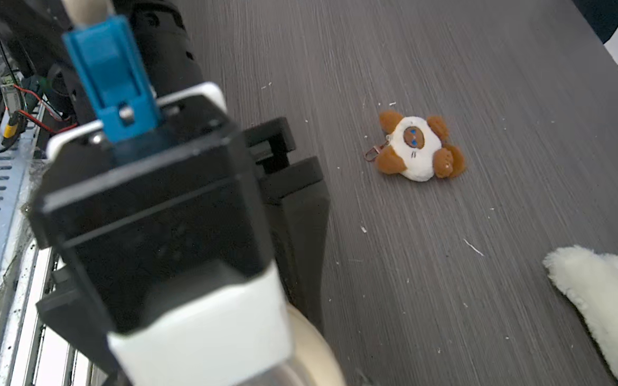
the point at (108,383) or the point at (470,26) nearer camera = the point at (108,383)
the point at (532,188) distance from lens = 463 millimeters
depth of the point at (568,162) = 496 millimeters
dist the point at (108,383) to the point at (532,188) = 490 millimeters
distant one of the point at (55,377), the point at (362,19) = the point at (362,19)
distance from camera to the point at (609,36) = 649 millimeters
